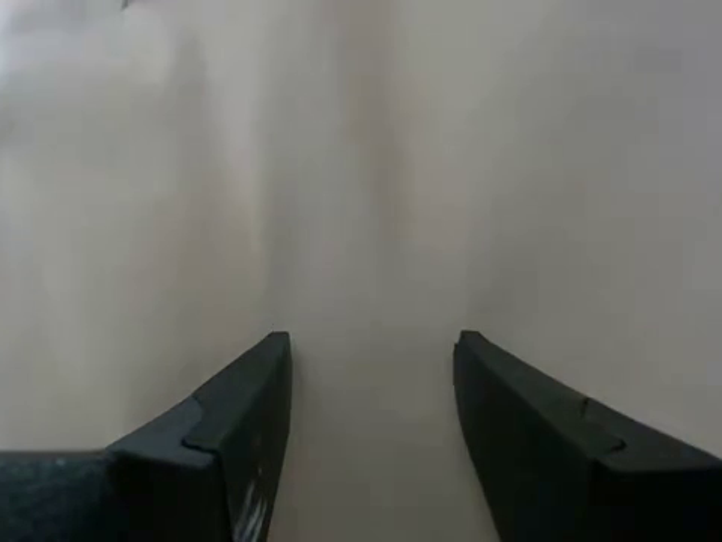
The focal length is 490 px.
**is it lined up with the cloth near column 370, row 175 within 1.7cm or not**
no

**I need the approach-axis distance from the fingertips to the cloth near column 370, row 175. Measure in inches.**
1in

